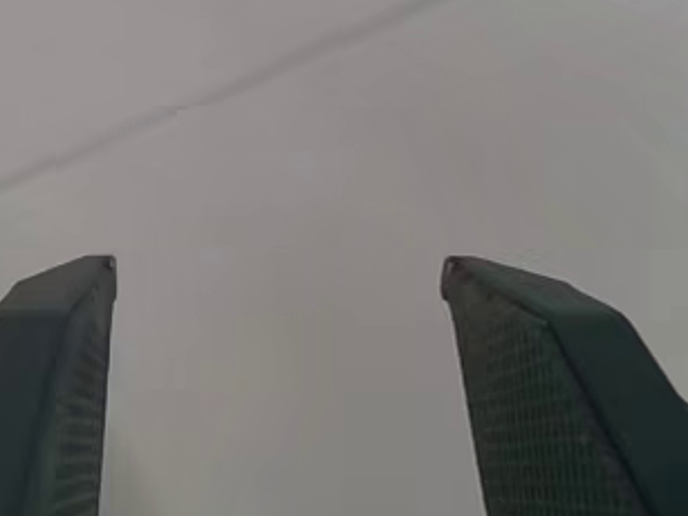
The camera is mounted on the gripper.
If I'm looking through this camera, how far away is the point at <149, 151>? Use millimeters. 189
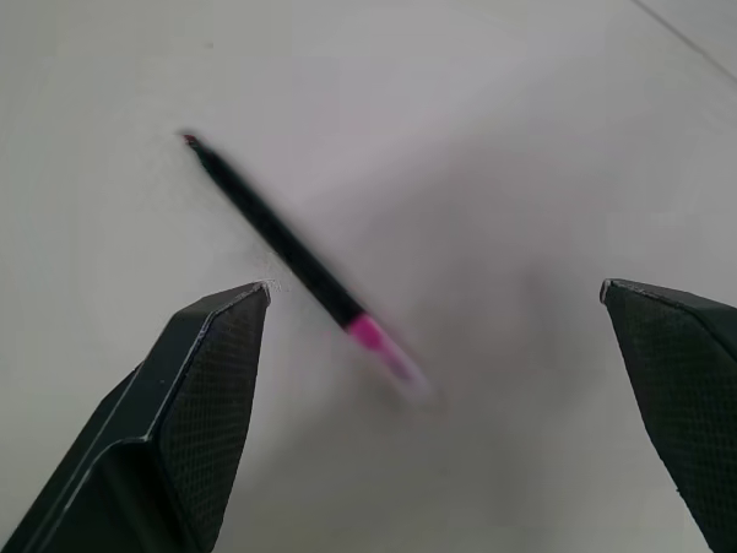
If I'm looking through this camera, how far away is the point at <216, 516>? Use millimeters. 73
